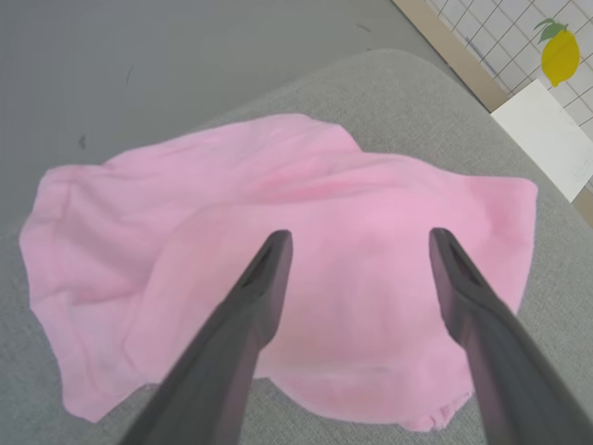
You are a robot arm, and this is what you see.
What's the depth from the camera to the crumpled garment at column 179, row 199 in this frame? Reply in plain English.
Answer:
20.4 cm or so.
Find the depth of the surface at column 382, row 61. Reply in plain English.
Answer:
28.9 cm from the camera.
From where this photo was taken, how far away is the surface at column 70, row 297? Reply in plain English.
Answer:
I'd estimate 18.1 cm.
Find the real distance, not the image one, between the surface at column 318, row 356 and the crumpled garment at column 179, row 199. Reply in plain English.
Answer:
Looks like 12.4 cm.
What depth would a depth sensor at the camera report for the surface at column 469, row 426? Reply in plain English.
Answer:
About 17.7 cm.
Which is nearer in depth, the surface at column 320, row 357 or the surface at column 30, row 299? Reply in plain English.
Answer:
The surface at column 320, row 357, it seems.
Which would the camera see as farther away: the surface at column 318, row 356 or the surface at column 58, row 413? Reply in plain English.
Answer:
The surface at column 58, row 413 lies farther out.
